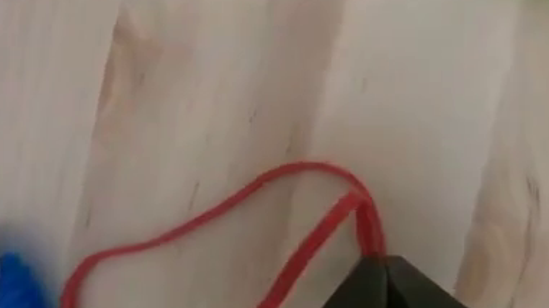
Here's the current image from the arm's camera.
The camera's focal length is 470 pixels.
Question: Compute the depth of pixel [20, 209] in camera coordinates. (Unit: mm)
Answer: about 120 mm

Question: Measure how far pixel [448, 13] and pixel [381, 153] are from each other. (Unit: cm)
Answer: about 3.6 cm

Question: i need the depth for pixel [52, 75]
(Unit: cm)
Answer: about 12.0 cm

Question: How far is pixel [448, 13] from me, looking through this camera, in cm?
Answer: about 10.5 cm

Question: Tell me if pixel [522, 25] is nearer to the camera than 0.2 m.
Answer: yes

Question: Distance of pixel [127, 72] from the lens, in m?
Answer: about 0.117 m

